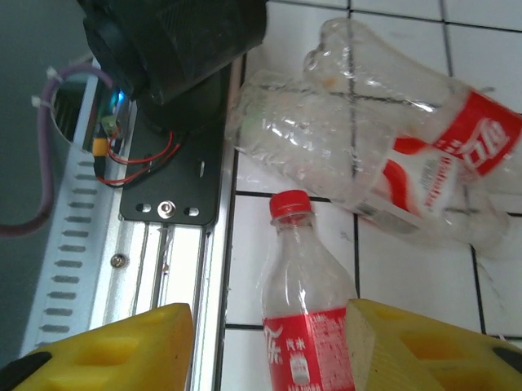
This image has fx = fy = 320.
> Is the red-capped bottle near (306,273) to the gripper's left or to its right? Reply in plain English.
With the gripper as reference, the red-capped bottle near (306,273) sits to the right.
> How far to go forward till I'm level with the red-capped bottle near (306,273)? Reply in plain English.
The forward offset of the red-capped bottle near (306,273) from the gripper's fingertips along the tool axis is 10 cm.
